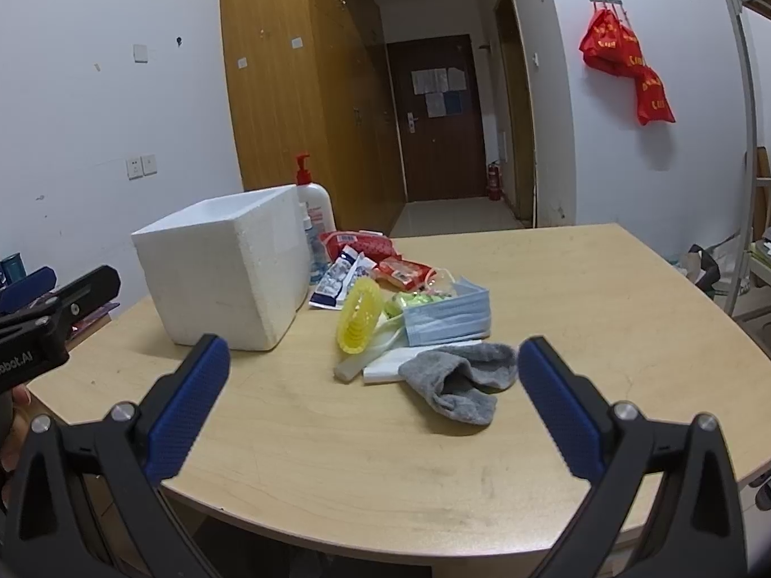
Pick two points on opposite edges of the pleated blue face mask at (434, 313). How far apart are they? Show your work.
Physical size ≈ 8.9 cm
Endpoints: (404, 318), (489, 305)
Size in pixels = sqrt((489 - 404)^2 + (318 - 305)^2) = 86 px
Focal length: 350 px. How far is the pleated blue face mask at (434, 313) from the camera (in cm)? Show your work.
Distance from the camera = focal length * physical size / size in pixels = 350 * 8.9 / 86 = 36.2 cm
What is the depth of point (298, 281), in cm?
46.5
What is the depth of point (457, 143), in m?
4.03
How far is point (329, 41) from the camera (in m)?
1.87
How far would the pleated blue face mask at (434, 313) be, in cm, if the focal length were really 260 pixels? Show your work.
Distance from the camera = focal length * physical size / size in pixels = 260 * 8.9 / 86 = 26.9 cm
